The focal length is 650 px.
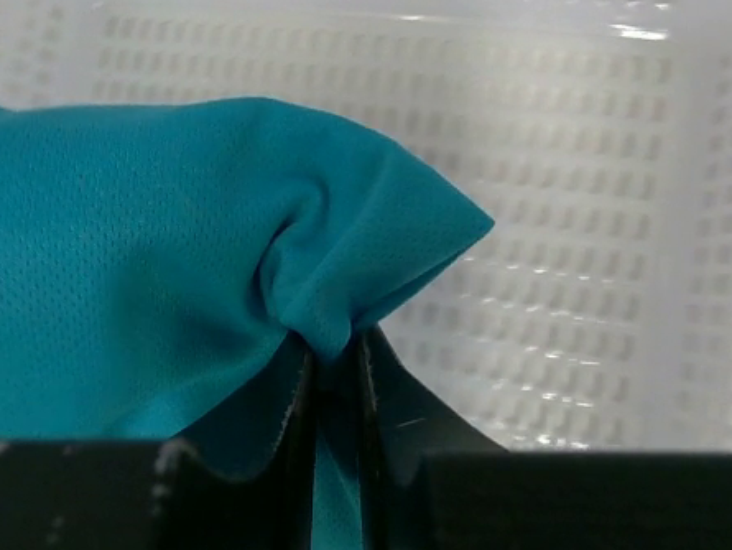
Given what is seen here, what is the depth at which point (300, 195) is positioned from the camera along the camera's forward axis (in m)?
0.148

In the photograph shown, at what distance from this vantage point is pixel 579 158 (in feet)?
0.902

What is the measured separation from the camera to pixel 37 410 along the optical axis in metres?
0.159

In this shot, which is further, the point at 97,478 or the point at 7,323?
the point at 7,323

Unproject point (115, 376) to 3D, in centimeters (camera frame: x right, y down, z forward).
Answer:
(-6.1, 2.4, 15.5)

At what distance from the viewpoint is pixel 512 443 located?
0.273 metres

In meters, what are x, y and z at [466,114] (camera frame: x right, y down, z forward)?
(0.044, -0.072, 0.286)

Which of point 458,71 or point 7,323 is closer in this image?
point 7,323

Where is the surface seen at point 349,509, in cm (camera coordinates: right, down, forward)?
(-0.4, 4.6, 13.0)

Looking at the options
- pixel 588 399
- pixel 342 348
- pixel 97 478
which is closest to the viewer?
pixel 97 478

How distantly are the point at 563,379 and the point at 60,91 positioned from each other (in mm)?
272

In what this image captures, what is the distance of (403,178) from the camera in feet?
0.474

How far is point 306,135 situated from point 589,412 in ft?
0.594

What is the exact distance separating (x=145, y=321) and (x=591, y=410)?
0.191 meters

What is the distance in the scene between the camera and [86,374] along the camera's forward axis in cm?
15.4

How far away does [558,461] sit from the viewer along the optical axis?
36 mm

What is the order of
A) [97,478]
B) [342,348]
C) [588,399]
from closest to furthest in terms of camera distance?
[97,478], [342,348], [588,399]

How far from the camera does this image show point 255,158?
15.0cm

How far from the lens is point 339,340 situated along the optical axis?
132 millimetres

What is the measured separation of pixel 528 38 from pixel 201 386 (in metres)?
0.214

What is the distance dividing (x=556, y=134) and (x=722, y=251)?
0.080 metres

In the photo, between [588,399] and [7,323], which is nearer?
[7,323]

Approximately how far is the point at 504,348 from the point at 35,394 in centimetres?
18.3
